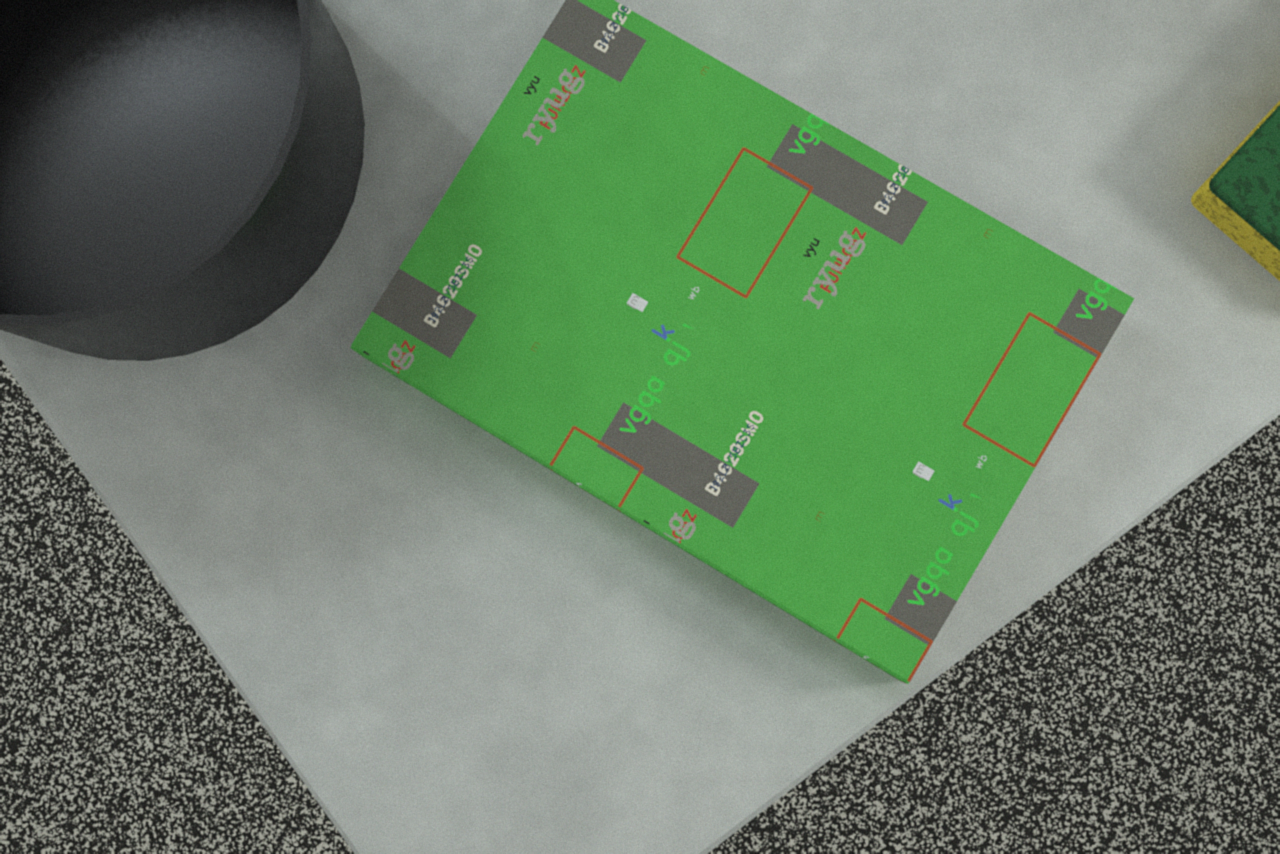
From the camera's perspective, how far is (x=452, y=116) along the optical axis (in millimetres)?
619

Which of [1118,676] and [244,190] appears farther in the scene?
[1118,676]

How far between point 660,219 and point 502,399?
0.083m

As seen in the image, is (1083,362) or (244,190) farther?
(244,190)

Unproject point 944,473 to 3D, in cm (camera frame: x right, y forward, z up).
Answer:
(10.3, 57.5, -1.6)

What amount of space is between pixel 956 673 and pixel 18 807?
2.438 feet

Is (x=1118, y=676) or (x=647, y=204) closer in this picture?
(x=647, y=204)

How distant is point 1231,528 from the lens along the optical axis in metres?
1.323

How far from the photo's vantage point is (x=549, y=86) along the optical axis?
594mm

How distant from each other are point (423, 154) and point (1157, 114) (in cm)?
26.5

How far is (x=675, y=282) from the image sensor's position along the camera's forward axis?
0.585 metres

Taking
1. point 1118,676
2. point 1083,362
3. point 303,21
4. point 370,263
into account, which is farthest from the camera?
point 1118,676

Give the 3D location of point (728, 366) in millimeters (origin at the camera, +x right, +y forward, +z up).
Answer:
(30, 582, 21)

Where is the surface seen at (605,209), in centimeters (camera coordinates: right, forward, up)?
(-1.2, 58.9, 7.5)

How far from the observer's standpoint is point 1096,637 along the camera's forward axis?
4.325 ft

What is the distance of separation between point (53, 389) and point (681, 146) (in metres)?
0.243

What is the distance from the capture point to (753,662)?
0.595 meters

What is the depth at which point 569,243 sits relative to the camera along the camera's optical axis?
58.8cm

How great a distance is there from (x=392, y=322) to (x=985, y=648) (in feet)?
2.756

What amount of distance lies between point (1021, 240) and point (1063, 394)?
2.16 inches

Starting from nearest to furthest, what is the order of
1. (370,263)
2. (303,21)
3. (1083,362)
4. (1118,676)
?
(303,21) < (1083,362) < (370,263) < (1118,676)

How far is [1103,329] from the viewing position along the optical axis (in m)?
0.578

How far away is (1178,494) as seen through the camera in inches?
52.25
